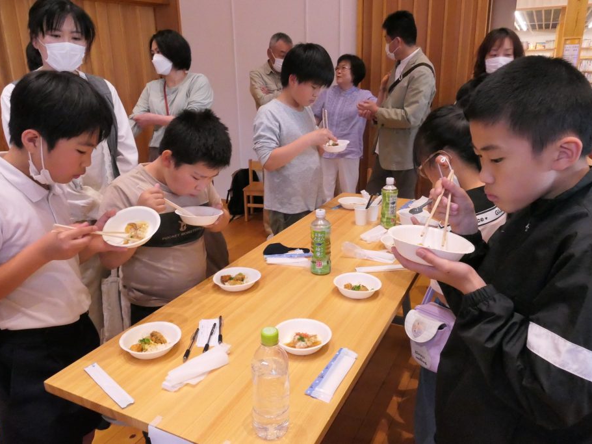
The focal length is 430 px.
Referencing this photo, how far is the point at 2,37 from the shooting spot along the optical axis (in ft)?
11.9

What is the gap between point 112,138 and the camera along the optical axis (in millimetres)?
2125

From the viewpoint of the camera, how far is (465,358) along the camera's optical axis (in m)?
1.05

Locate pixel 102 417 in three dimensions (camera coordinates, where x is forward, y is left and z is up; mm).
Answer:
(1395, 628, -632)

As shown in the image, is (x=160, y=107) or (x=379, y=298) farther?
(x=160, y=107)

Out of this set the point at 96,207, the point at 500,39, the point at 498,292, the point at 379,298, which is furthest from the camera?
the point at 500,39

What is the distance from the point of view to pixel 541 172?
88cm

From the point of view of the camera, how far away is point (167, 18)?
5.18 meters

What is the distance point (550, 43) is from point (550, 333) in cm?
812

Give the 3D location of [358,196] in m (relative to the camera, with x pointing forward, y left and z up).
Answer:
(2.74, -0.40, 0.16)

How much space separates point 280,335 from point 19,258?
72cm

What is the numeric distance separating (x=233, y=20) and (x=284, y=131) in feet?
10.9

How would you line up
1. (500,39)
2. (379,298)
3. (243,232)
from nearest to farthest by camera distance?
1. (379,298)
2. (500,39)
3. (243,232)

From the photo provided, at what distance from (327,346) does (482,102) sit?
0.76 meters

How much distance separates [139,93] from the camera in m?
5.03

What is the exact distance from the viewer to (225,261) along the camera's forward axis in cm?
203

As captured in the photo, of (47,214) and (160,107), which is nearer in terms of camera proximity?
(47,214)

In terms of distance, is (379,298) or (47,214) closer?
(47,214)

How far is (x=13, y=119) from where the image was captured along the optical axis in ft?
3.88

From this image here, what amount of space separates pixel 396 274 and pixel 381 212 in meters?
0.59

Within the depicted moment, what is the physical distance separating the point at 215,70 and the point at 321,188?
11.1 feet

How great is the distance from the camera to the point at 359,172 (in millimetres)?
4505

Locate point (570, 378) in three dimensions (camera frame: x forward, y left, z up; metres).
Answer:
(0.76, -0.49, -0.28)
